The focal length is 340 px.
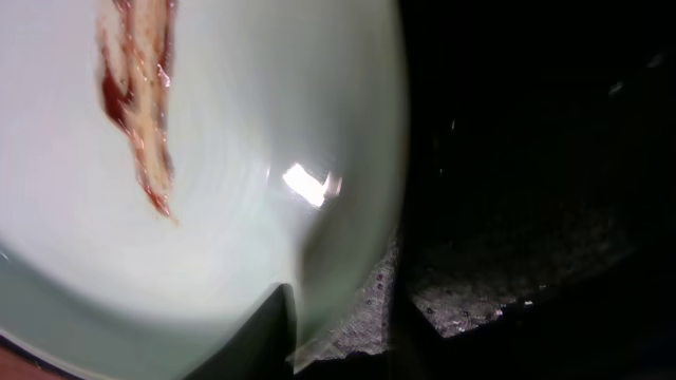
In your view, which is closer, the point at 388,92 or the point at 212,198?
the point at 388,92

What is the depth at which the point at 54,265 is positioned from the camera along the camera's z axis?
0.134 metres

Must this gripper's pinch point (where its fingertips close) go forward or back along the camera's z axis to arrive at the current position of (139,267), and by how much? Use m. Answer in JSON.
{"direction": "forward", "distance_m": 0.030}

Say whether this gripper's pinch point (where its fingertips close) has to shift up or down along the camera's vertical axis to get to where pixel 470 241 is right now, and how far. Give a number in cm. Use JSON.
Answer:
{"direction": "up", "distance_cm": 2.2}

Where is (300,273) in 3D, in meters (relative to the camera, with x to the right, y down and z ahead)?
(-0.011, 0.026, 0.105)

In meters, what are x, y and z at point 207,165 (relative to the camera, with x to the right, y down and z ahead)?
(-0.039, -0.007, 0.104)

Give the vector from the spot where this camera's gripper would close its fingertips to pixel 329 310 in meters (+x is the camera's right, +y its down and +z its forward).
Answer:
(-0.002, 0.003, 0.010)

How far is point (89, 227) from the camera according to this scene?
4.94 inches

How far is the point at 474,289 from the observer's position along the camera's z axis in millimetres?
89

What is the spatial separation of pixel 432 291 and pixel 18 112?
0.146m

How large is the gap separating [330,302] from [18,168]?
0.122 meters

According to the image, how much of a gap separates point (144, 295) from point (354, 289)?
0.082 metres

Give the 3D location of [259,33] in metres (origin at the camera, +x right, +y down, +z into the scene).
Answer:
(-0.019, -0.040, 0.087)

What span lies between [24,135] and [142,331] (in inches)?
3.25

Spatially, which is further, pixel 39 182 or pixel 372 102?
pixel 39 182

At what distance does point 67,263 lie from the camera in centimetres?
13.2

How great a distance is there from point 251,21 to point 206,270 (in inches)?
3.13

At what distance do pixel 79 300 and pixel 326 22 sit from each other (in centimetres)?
14.2

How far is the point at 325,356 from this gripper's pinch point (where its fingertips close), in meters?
0.025

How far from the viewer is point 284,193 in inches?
3.94

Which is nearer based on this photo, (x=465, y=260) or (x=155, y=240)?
(x=465, y=260)

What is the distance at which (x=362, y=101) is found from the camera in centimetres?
8.6

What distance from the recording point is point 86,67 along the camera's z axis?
0.105 m

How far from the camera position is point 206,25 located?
3.53 inches

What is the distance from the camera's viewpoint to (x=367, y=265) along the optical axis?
9.8 centimetres
